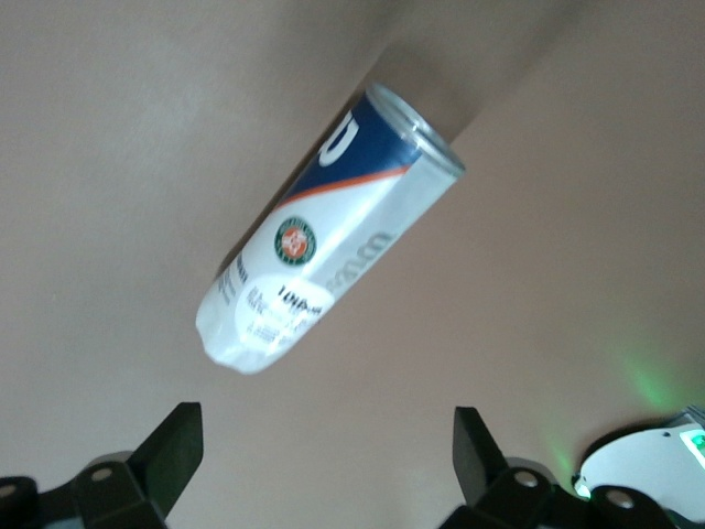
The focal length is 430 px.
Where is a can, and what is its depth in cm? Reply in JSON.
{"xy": [382, 168], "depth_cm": 22.5}
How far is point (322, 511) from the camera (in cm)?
60.9
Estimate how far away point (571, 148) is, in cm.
30.6
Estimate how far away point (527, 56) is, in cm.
26.5
